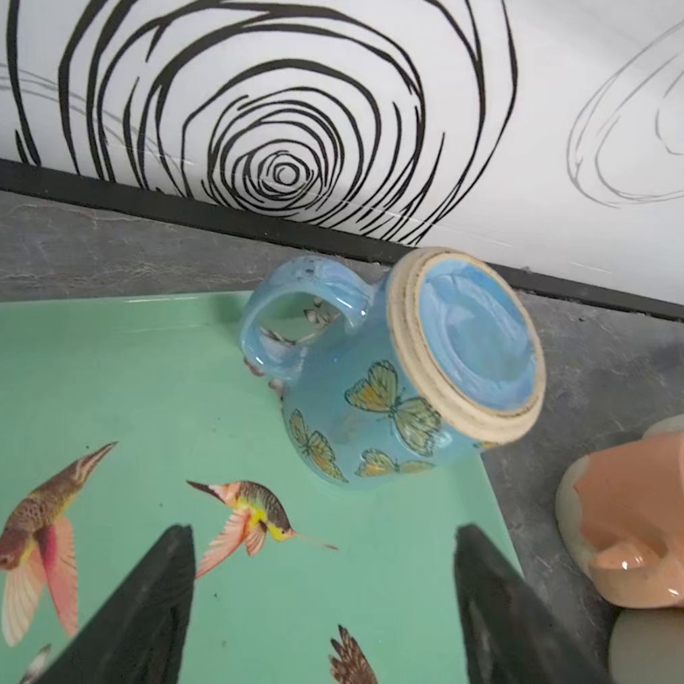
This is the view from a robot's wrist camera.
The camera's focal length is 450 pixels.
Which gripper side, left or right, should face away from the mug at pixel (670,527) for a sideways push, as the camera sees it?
left
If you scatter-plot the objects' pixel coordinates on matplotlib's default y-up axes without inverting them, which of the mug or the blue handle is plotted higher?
the mug
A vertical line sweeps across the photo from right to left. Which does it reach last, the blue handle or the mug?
the blue handle
